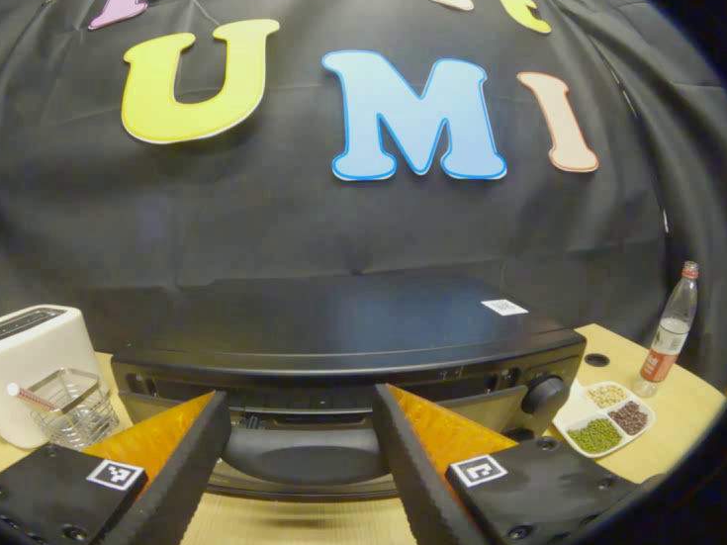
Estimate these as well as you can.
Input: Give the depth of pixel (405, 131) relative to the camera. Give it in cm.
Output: Somewhere near 54.6cm.
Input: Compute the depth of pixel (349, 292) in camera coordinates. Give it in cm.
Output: The camera is 35.5cm from pixel (349, 292).
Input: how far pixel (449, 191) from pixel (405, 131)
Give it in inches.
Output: Somewhere around 6.1in.
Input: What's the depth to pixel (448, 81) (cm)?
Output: Maybe 55.6cm.
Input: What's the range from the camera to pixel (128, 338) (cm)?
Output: Estimated at 48.9cm.
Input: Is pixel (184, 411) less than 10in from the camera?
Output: yes
